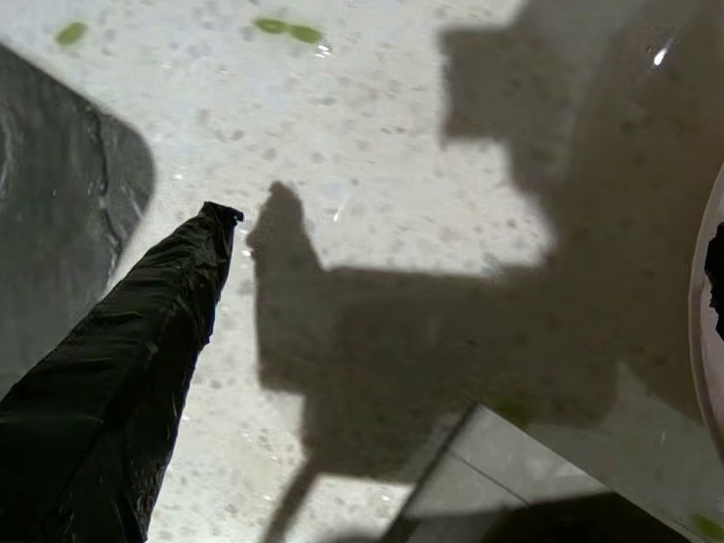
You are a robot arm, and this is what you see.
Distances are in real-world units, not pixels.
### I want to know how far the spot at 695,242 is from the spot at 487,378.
0.06 metres.

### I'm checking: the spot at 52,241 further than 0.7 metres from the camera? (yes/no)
No.

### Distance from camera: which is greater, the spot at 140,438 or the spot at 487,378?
The spot at 487,378.

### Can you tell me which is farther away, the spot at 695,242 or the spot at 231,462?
The spot at 231,462.

